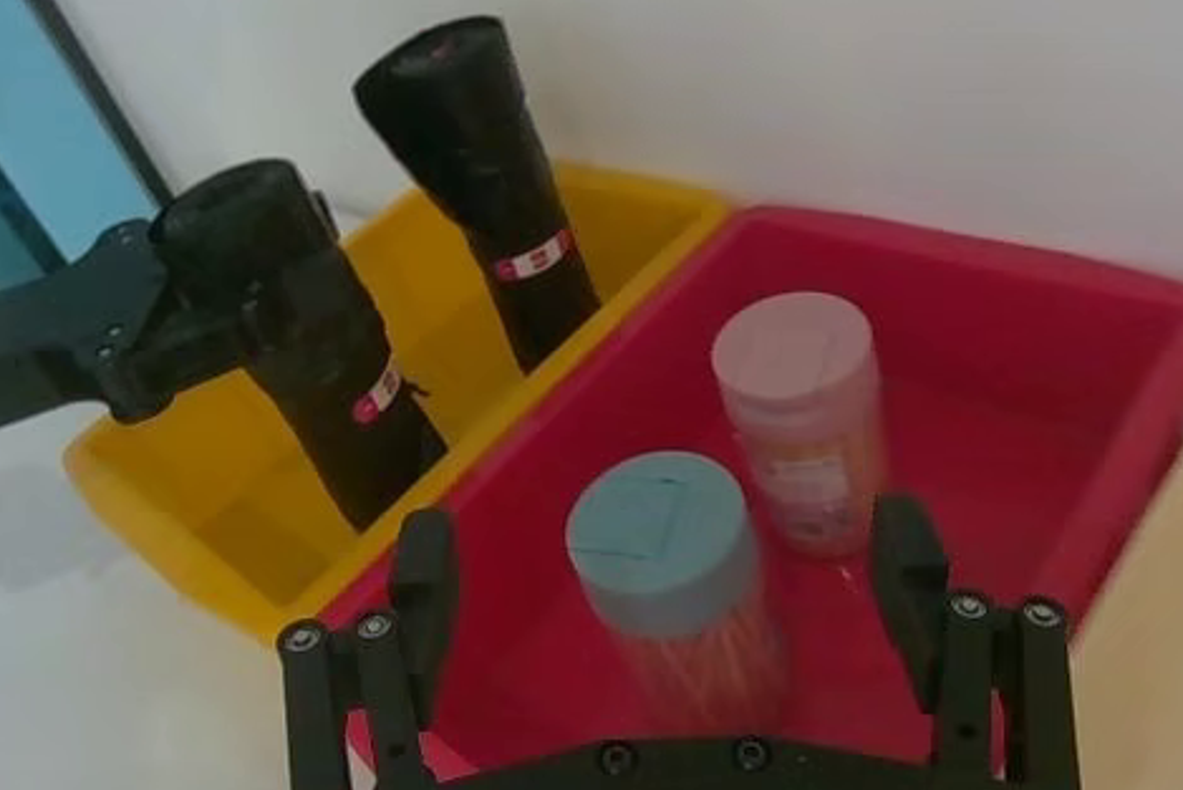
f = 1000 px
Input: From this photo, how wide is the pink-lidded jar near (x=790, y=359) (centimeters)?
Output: Roughly 4.4cm.
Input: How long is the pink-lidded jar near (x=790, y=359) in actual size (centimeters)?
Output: Roughly 9.0cm.
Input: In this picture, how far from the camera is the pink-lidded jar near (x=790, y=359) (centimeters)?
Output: Roughly 30.3cm.
